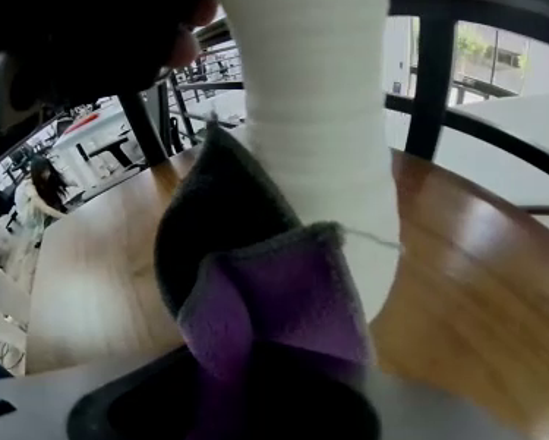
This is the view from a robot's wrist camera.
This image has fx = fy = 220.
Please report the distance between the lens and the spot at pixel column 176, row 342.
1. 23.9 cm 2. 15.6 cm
2

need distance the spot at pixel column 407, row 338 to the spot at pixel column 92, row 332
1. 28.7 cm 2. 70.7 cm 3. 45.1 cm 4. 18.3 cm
1

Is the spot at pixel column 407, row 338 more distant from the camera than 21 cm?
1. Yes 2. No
2

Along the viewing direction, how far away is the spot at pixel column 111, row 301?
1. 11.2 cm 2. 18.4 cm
2

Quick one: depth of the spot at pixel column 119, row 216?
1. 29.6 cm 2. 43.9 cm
1

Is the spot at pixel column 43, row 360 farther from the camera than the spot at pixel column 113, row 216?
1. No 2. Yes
1

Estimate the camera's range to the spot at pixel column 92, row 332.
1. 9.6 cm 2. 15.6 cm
2

